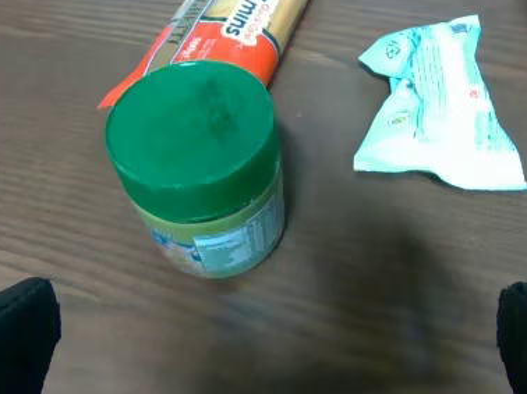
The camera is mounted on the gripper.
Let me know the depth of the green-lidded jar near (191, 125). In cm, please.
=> around 17.1 cm
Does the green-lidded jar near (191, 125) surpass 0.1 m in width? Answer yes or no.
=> no
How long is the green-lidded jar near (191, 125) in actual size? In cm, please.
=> around 9.5 cm
